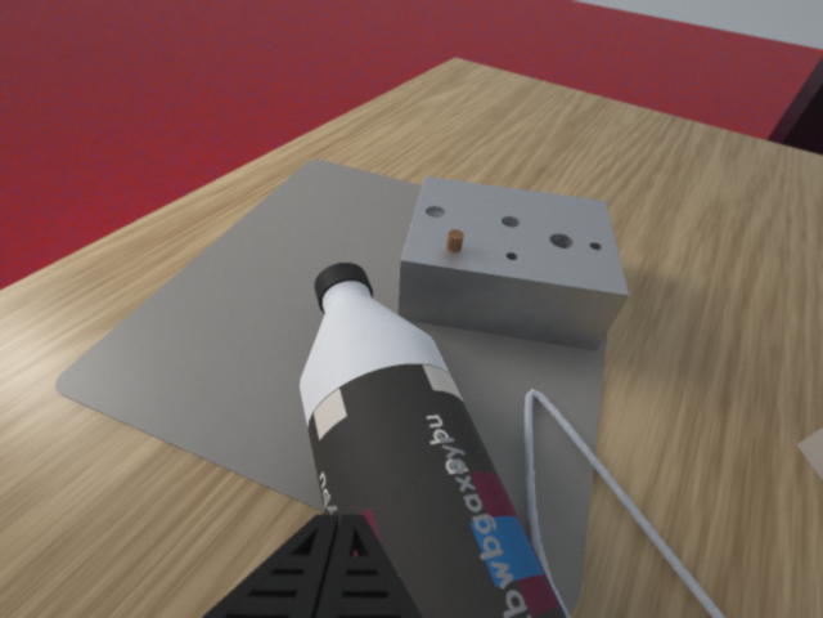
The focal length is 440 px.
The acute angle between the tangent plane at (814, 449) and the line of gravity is 0°.
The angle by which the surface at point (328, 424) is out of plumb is 40°.
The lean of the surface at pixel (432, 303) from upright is 0°.
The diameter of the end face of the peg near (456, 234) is 0.9 centimeters.
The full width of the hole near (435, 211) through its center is 1.2 centimeters.
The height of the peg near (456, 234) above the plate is 1.0 centimeters.
